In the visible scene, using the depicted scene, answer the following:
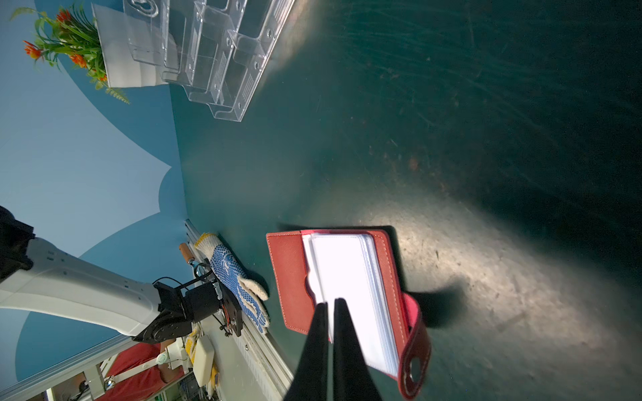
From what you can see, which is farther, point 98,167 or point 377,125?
point 98,167

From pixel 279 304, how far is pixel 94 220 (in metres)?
0.582

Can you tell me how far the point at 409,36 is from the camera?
120mm

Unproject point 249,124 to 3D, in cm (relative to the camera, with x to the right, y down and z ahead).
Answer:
(-8.5, -7.5, 27.1)

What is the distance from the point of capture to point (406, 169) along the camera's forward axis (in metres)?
0.133

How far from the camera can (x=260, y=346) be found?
37.6cm

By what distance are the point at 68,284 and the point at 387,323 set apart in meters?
0.397

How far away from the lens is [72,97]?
1.593 ft

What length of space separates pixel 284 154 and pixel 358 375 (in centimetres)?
19.1

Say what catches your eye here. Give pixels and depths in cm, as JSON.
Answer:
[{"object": "snap strap", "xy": [417, 332], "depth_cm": 11.4}]

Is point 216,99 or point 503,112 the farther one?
point 216,99

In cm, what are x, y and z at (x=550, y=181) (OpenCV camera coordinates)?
(9.2, -0.4, 8.9)

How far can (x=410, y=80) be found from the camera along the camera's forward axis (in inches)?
4.86

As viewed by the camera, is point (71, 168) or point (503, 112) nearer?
point (503, 112)

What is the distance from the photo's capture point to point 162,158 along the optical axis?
24.11 inches

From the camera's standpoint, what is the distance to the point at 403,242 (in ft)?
0.468

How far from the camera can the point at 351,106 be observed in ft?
0.510

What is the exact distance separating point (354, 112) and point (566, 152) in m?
0.105
